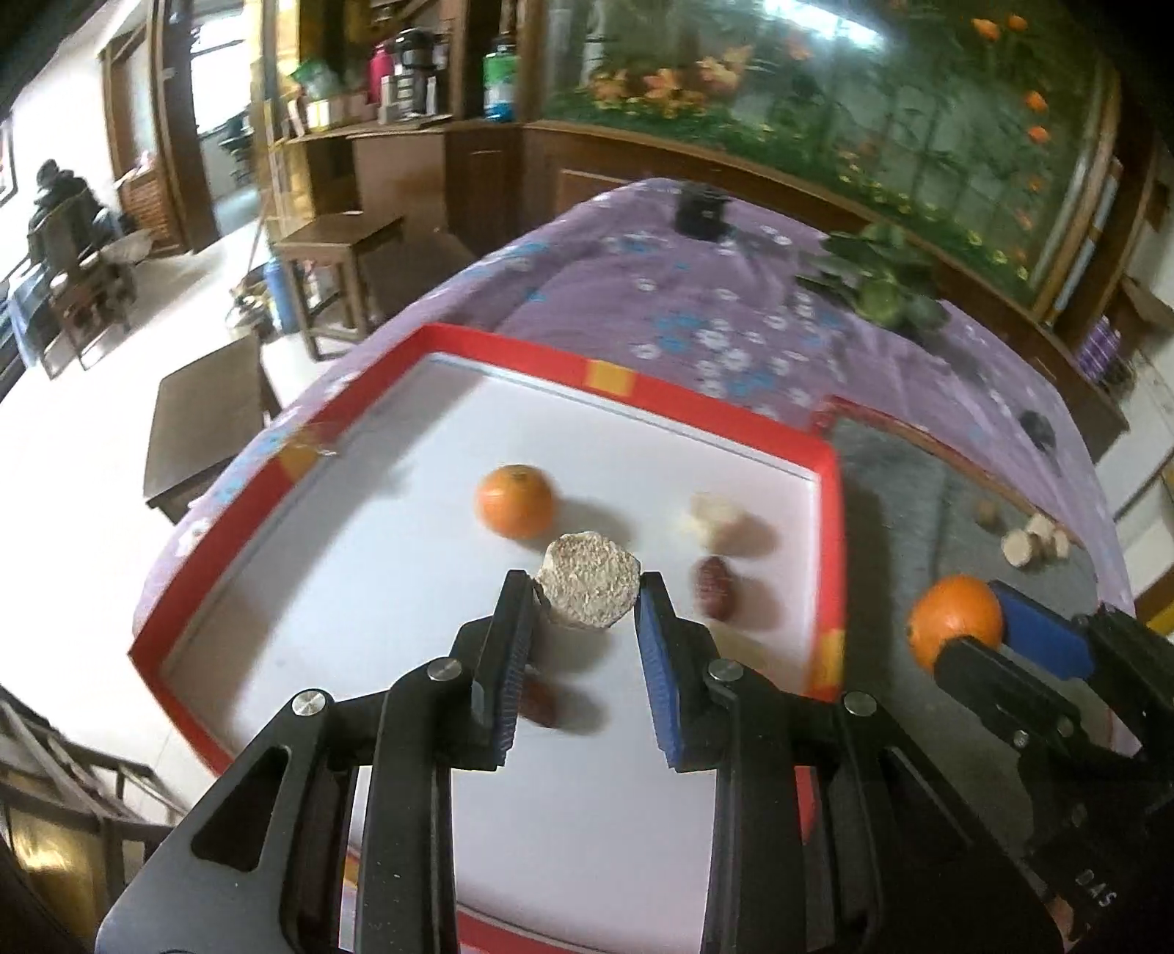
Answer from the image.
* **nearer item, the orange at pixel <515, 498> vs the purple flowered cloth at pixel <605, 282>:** orange
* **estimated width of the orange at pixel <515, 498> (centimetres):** 3.3
